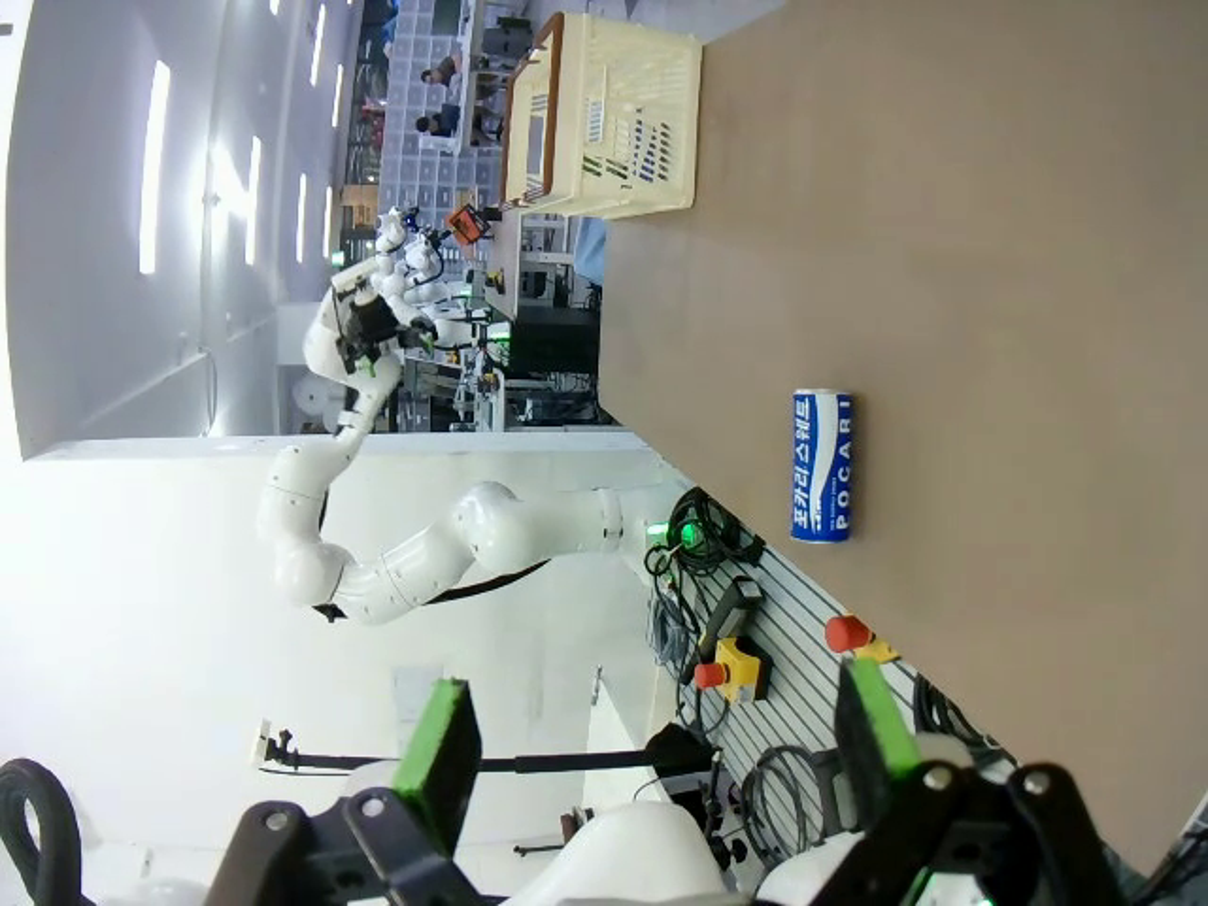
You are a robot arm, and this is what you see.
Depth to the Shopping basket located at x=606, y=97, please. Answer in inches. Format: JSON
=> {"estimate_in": 31.0}
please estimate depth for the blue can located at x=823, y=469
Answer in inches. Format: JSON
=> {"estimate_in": 22.2}
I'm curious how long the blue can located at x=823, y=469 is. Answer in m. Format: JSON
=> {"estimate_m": 0.130}
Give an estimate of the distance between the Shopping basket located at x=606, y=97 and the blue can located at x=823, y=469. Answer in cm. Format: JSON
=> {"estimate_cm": 55.8}
